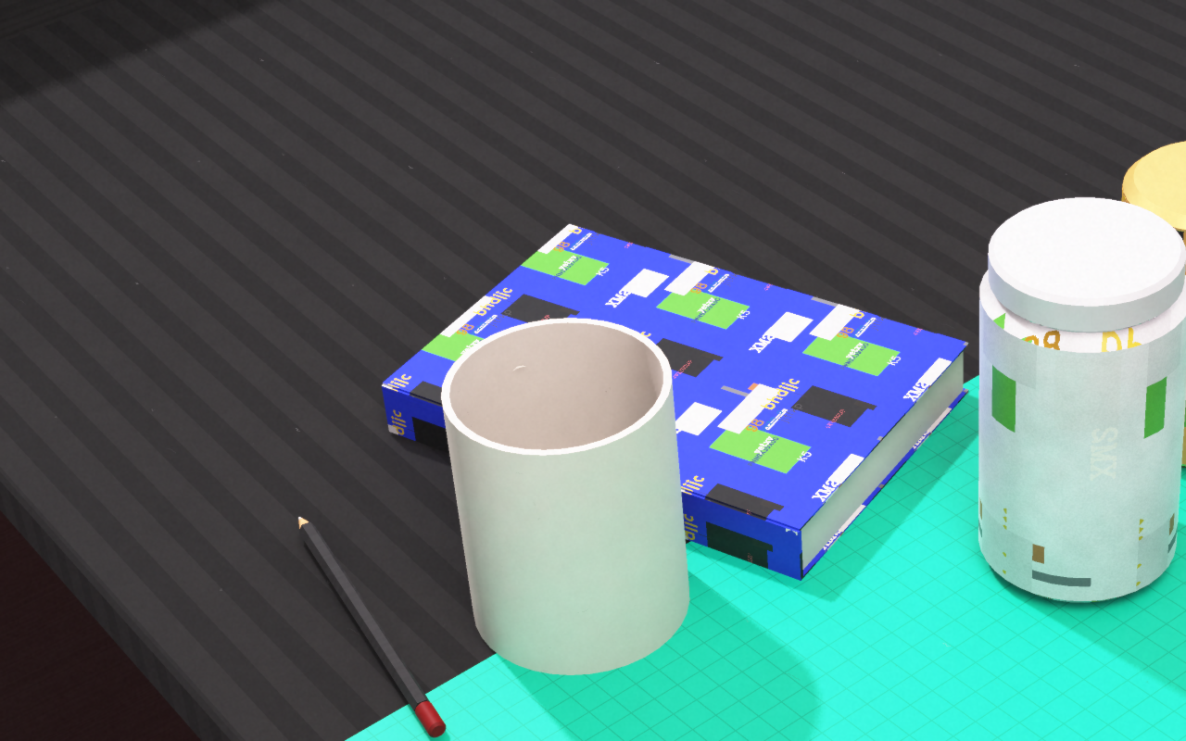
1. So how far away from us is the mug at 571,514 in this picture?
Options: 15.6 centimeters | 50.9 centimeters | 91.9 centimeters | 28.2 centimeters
91.9 centimeters
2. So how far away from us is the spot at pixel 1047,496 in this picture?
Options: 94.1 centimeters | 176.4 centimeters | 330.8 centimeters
94.1 centimeters
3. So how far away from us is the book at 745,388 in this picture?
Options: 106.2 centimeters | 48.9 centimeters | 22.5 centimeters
106.2 centimeters
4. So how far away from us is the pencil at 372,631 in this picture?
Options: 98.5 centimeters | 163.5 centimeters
98.5 centimeters
